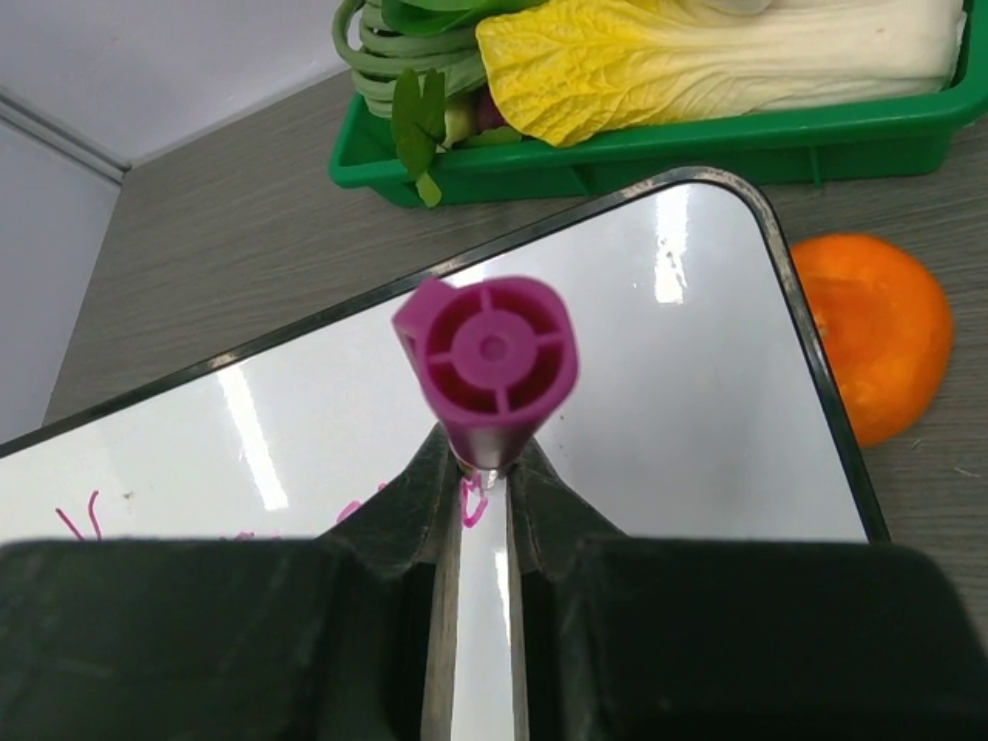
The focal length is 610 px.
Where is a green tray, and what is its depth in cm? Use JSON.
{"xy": [886, 138], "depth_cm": 24.5}
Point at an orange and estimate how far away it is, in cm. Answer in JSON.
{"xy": [880, 307], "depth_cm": 22.2}
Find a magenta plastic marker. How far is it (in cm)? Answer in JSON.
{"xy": [488, 346], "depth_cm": 6.2}
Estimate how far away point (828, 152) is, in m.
0.27
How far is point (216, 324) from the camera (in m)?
0.54
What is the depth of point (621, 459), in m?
0.19
